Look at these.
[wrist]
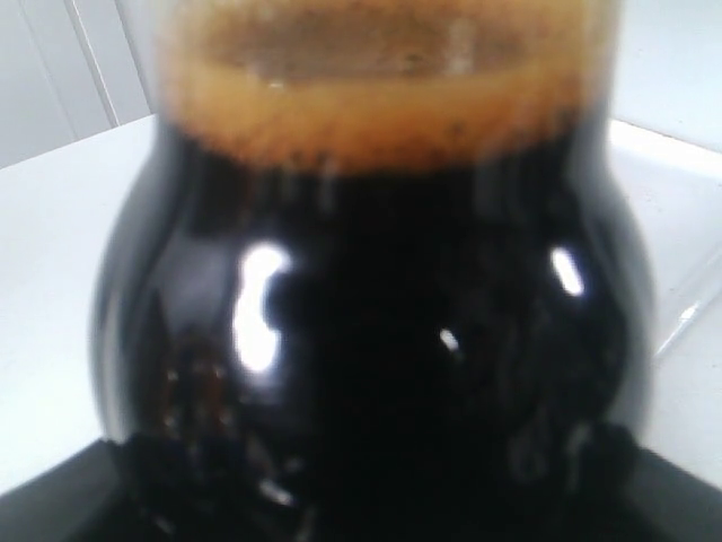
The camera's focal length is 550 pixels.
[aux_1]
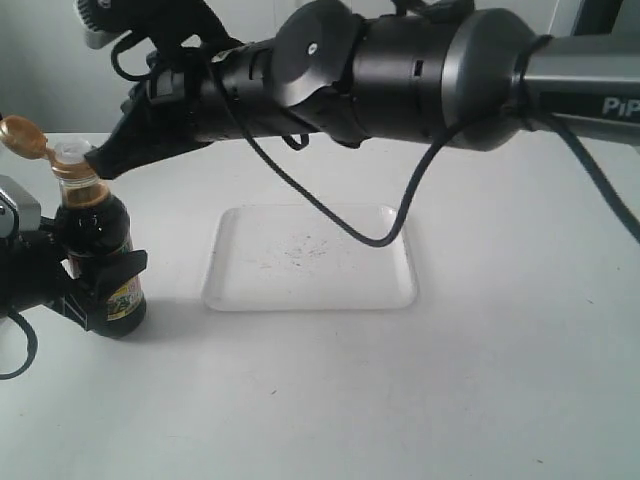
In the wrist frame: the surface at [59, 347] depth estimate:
28.4 cm
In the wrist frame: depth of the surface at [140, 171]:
41.8 cm
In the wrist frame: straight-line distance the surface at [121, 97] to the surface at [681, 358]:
84.8 cm
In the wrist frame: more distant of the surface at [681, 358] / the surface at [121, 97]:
The surface at [121, 97]
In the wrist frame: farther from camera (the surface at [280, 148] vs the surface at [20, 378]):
The surface at [280, 148]
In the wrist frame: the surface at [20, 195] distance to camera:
39.9 cm
